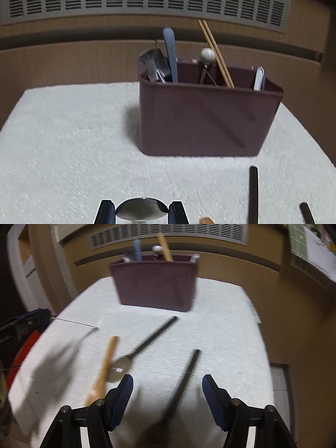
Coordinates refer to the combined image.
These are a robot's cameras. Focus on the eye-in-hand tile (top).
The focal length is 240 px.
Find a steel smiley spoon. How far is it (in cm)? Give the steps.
Location: (142, 209)
Edges: (142, 197), (142, 221)
Apparent size = 221 - 197 = 24 px
Actual size ≈ 1.3 cm
Distance from the camera = focal length × actual size / apparent size = 240 × 1.3 / 24 = 13.0 cm
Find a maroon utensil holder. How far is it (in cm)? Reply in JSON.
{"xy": [207, 117], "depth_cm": 27.7}
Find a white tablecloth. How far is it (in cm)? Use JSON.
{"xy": [61, 153], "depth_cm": 31.1}
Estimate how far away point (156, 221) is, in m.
0.238
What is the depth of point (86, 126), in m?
0.361
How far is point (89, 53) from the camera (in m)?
0.436
